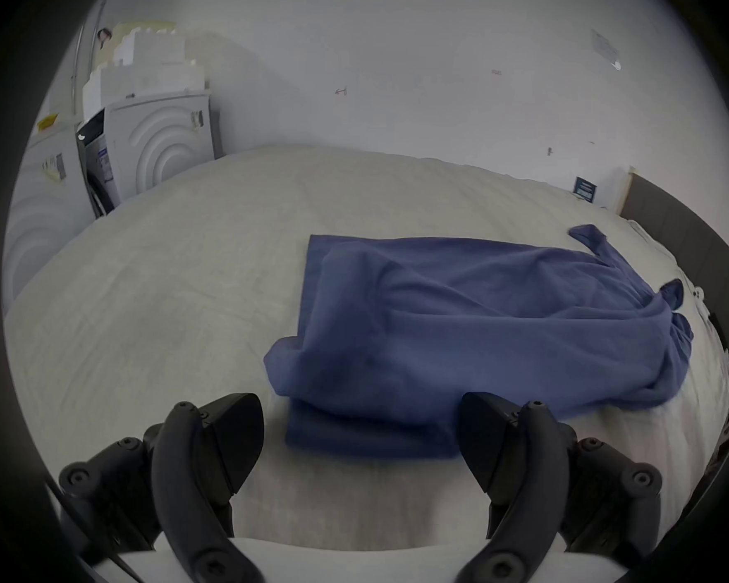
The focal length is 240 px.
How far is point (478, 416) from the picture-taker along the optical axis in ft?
0.32

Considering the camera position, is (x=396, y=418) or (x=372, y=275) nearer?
(x=396, y=418)

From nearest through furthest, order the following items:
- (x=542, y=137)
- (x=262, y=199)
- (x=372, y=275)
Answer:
1. (x=372, y=275)
2. (x=262, y=199)
3. (x=542, y=137)

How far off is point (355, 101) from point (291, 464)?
1112mm

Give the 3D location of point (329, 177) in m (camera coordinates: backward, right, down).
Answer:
(-0.416, -0.067, -0.220)

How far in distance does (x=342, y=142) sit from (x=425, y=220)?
84.6cm

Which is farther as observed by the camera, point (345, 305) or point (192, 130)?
point (192, 130)

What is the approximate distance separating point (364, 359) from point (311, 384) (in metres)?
0.03

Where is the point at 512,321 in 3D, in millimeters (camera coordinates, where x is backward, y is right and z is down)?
(-160, 116, 24)

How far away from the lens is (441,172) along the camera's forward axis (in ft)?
1.85

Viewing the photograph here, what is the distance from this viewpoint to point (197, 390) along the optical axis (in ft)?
0.35

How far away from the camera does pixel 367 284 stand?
0.16 metres

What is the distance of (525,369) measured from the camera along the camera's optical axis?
0.14 meters

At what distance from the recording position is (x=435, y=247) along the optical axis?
0.813ft

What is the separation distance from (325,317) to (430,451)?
0.10 metres

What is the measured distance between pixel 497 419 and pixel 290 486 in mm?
97

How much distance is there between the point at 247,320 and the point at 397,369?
0.11 metres

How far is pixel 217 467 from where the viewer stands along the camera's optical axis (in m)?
0.06

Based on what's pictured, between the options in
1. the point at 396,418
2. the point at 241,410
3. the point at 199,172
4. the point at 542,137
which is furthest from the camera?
the point at 542,137

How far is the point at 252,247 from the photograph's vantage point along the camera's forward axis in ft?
0.72

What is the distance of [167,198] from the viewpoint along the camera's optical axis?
35.1 cm

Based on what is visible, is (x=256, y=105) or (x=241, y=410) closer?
(x=241, y=410)

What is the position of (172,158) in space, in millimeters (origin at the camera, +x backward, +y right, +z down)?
(-589, -726, -502)
